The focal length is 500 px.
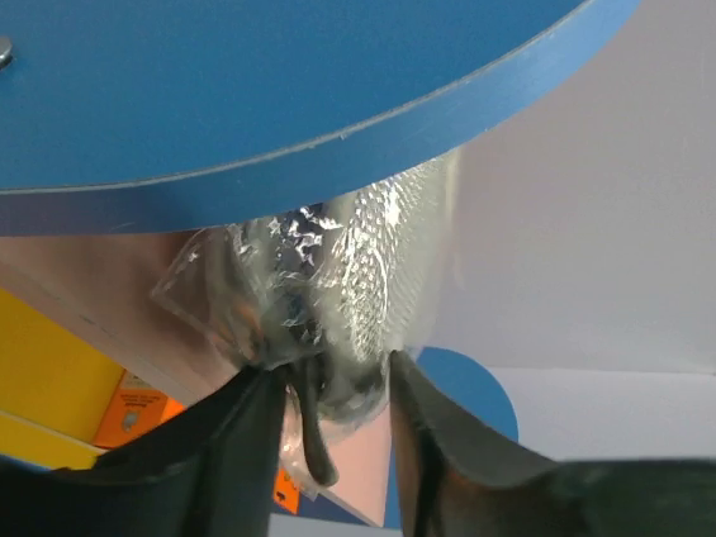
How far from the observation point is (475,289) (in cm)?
71.2

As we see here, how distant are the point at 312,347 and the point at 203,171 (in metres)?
0.062

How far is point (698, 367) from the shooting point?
0.835 m

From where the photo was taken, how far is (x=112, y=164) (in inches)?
3.05

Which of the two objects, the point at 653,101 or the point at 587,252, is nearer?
the point at 653,101

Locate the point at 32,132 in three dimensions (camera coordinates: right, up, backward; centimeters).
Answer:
(-5.5, 2.3, -8.4)

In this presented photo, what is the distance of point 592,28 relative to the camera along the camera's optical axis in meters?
0.082

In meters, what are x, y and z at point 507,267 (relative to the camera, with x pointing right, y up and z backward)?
(0.201, 0.001, -0.661)

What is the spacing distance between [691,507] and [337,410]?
110mm

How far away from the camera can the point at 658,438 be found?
793mm

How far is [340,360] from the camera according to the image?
128 mm

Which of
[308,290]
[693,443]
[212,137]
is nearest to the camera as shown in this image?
[212,137]

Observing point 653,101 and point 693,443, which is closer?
point 653,101

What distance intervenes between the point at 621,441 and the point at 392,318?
0.836 m

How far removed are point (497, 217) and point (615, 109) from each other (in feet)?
0.570

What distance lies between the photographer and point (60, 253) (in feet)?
0.401

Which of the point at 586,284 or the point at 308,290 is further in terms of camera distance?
the point at 586,284

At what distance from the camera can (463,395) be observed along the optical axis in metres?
0.541

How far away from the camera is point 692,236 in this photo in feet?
1.853

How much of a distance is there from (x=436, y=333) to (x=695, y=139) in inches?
19.10

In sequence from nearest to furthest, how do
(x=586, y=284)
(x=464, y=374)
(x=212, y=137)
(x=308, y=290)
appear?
1. (x=212, y=137)
2. (x=308, y=290)
3. (x=464, y=374)
4. (x=586, y=284)

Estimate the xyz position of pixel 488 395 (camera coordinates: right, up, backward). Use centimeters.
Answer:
(14.3, -14.0, -53.6)

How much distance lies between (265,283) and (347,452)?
0.935ft
